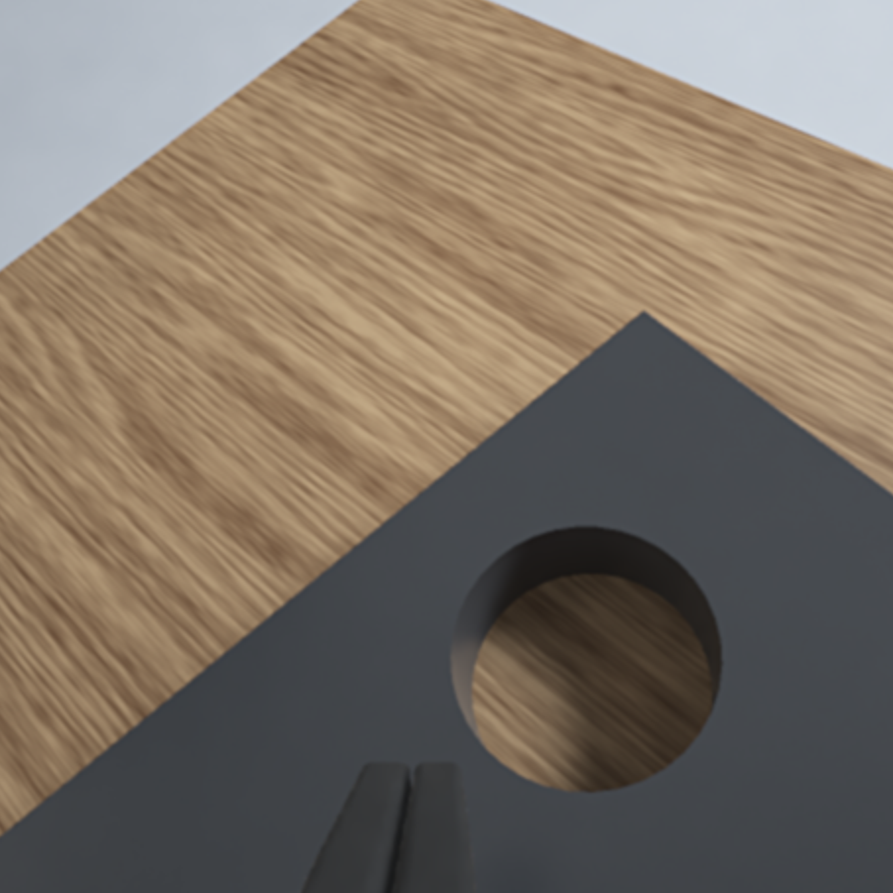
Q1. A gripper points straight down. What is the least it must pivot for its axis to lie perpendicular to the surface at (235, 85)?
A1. 2°

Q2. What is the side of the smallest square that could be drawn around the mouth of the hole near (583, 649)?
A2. 1.8 in

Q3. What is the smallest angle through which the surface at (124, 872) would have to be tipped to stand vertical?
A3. 90°

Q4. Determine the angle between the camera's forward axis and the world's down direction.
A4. 32°

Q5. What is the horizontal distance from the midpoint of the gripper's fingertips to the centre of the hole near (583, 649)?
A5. 1.4 in

